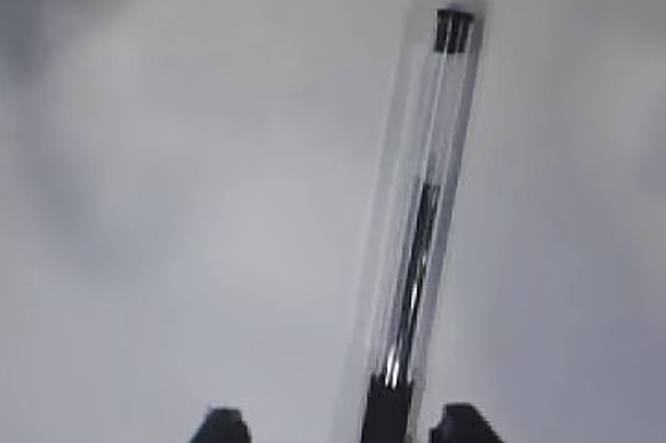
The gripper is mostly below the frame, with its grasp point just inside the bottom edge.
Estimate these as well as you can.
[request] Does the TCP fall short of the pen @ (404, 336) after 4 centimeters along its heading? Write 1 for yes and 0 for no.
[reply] 1
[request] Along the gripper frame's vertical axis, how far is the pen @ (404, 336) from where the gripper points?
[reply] 3.4 centimeters down
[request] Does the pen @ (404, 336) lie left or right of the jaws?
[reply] Right
